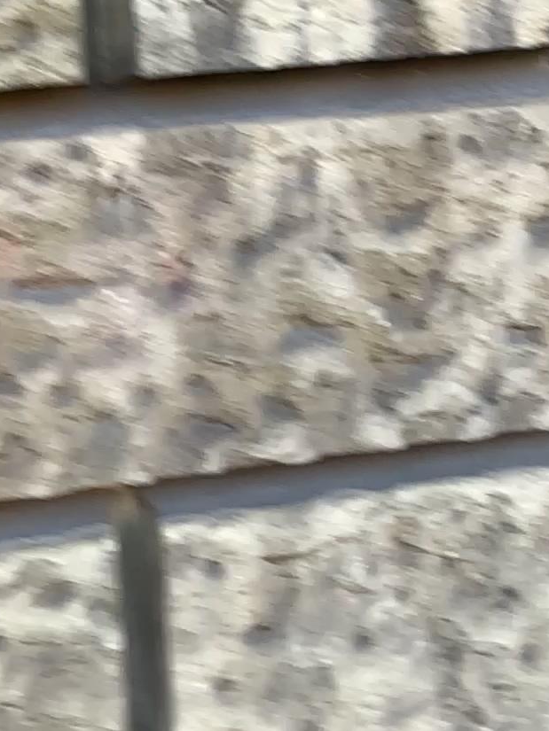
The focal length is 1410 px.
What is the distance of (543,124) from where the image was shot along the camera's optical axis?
5.76 ft

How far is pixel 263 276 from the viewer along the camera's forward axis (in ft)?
5.72

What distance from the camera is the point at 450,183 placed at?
1755mm

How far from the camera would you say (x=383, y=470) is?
189 cm

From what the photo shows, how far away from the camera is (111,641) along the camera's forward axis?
6.09 ft

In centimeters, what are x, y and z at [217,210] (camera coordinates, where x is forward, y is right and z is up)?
(170, -7, 19)

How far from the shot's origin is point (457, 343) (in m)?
1.83

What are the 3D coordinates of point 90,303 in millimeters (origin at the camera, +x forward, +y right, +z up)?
(1697, -219, 74)

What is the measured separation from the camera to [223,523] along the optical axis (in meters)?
1.84

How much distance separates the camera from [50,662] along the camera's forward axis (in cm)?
184

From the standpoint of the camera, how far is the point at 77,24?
1630mm
